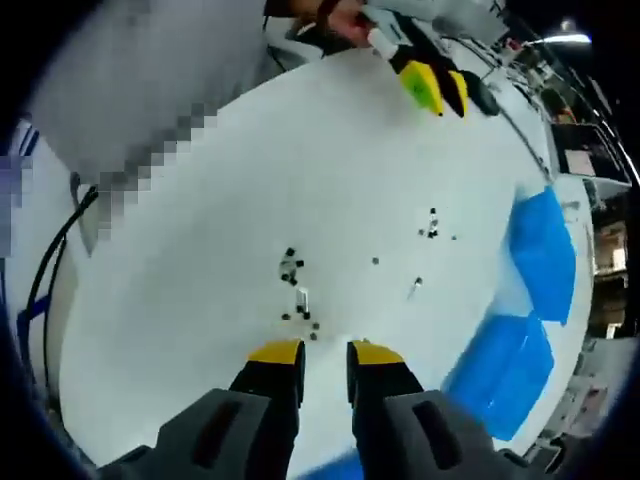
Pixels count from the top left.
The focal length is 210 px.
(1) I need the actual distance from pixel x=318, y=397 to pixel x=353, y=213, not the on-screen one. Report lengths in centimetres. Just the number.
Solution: 14.2
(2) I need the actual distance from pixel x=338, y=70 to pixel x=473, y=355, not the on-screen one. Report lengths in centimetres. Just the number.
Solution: 33.6
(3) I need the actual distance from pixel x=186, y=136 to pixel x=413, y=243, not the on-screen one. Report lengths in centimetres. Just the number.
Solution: 21.9
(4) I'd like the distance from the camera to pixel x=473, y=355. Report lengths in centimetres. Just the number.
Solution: 14.7
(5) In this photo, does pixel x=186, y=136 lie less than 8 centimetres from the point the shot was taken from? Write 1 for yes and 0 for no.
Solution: 0
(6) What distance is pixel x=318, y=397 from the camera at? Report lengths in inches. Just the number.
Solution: 5.0
